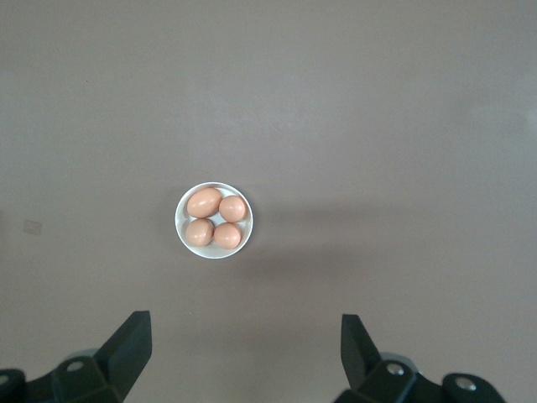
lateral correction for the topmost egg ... 8.9 cm left
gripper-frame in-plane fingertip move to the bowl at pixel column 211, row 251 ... 7.9 cm left, 5.8 cm down
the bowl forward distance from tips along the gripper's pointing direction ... 34.8 cm
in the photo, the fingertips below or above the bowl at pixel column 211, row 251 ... below
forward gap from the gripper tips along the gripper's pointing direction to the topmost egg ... 34.5 cm
